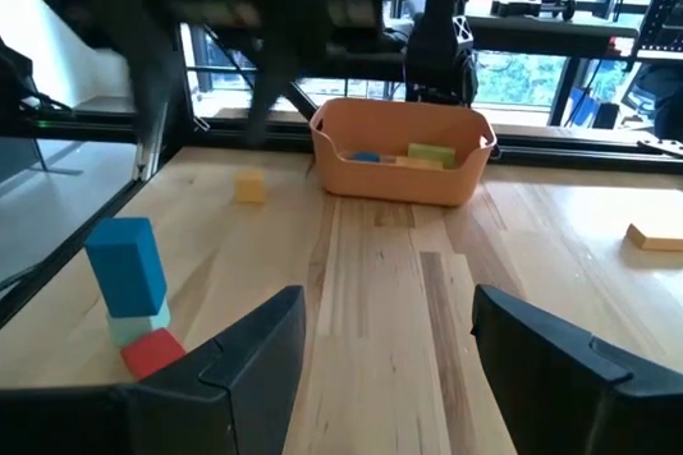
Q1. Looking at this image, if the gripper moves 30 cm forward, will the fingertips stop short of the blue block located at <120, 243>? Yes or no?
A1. No.

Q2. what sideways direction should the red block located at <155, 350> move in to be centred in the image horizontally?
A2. right

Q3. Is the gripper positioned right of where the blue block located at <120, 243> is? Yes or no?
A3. Yes.

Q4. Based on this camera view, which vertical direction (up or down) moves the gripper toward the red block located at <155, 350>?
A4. down

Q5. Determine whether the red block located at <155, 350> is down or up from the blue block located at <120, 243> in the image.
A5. down

